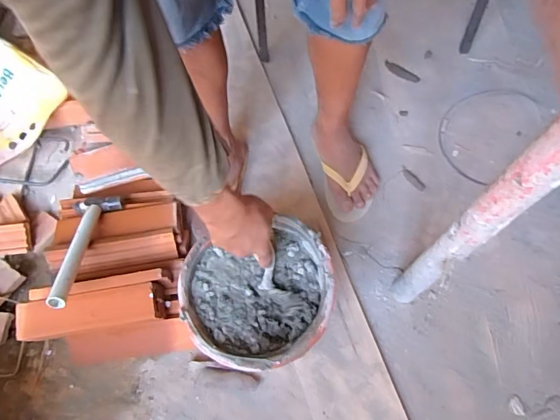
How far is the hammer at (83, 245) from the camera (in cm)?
72.3
